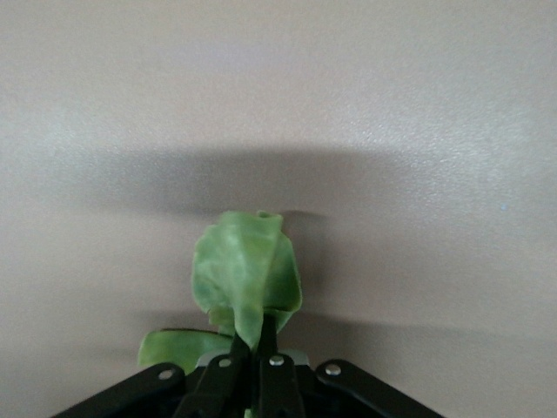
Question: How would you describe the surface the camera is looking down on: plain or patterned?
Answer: Plain, slightly shiny

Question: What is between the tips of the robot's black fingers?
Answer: A green leafy item

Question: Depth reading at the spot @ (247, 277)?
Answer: It's roughly 13.8 centimetres from the lens.

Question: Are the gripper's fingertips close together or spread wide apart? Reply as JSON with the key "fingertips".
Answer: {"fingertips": "close together"}

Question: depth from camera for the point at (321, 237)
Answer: Looks like 15.1 centimetres.

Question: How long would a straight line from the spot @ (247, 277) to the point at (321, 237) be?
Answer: Best guess: 3.8 centimetres.

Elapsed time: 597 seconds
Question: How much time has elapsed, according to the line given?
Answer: The elapsed time is 597 seconds.

